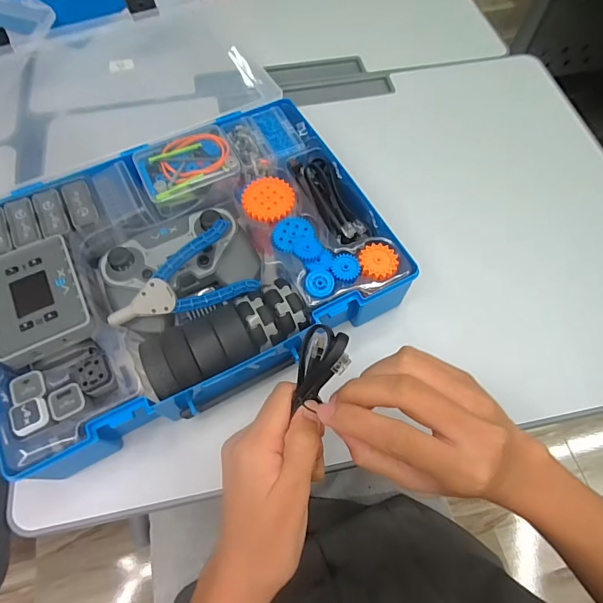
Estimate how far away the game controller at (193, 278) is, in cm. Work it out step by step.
Edge pixels: (106, 319), (248, 239)
Physical size parallel to the image plane ≈ 15.4 cm
Size in pixels = √((248 - 106)² + (319 - 239)²) = 163 px
Focal length ≈ 400 px
Distance = focal length × physical size / size in pixels = 400 × 15.4 / 163 = 37.8 cm
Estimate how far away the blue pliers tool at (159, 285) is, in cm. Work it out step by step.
Edge pixels: (116, 326), (227, 219)
Physical size parallel to the image plane ≈ 13.8 cm
Size in pixels = √((227 - 116)² + (326 - 219)²) = 154 px
Distance = focal length × physical size / size in pixels = 400 × 13.8 / 154 = 35.8 cm
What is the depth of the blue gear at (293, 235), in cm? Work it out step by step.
Edge pixels: (271, 235), (315, 235)
Physical size parallel to the image plane ≈ 4.1 cm
Size in pixels = 315 - 271 = 44 px
Distance = focal length × physical size / size in pixels = 400 × 4.1 / 44 = 37.3 cm
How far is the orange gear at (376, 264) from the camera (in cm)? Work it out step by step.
Edge pixels: (358, 260), (399, 260)
Physical size parallel to the image plane ≈ 3.7 cm
Size in pixels = 399 - 358 = 41 px
Distance = focal length × physical size / size in pixels = 400 × 3.7 / 41 = 36.1 cm
